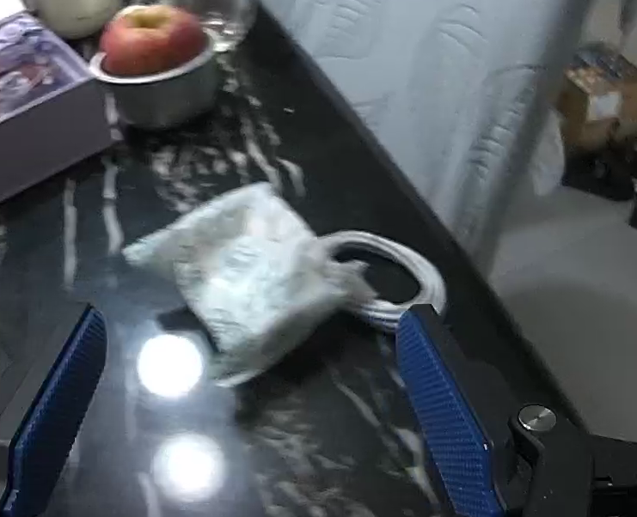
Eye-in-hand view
Input: Estimate the camera's range to the point at (523,478). Give it in inches. Round it. Digits only.
Output: 3
Input: closer one? the point at (578,343) / the point at (523,33)
Output: point at (523,33)
Input: The point at (589,155): less than 100 inches from camera?
Output: Yes
Input: Give me the difference in range between the point at (608,152) and the point at (126,506), the first being farther. Give it in inches. Round it. Digits only.
Output: 47
Input: The point at (578,343) is how far from the point at (523,33) (inches)? Round it. Digits only.
Output: 35
Input: Quick one: depth of the point at (551,79) (inches)? Round it. Digits only.
Output: 14
Input: Length of the straight line joining the point at (589,155) and the point at (551,79) (inches)? Round it. Digits only.
Output: 48
Input: What is the distance between the point at (608,152) and the point at (523,478), measured point to point (inches)? Round it. Digits only.
Output: 62
